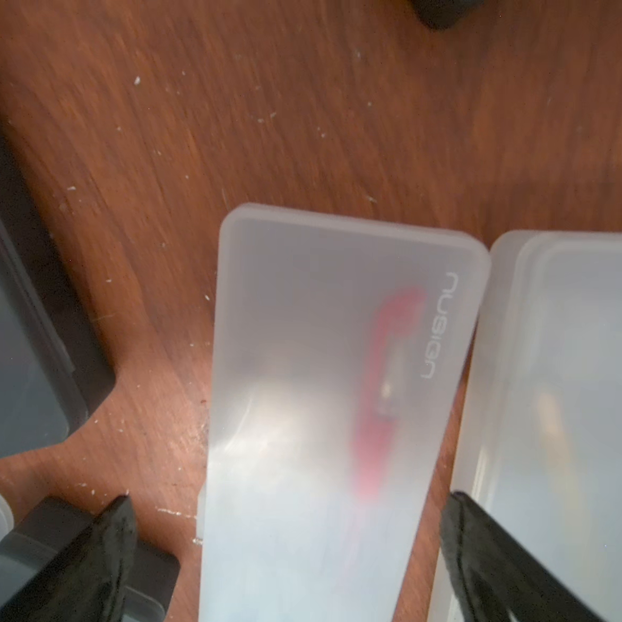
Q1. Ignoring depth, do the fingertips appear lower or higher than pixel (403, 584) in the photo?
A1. Higher.

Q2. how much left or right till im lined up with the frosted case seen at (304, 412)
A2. Right by 0.3 cm.

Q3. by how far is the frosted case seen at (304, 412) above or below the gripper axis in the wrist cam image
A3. Up by 0.6 cm.

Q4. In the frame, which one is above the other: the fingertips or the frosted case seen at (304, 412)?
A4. The frosted case seen at (304, 412).

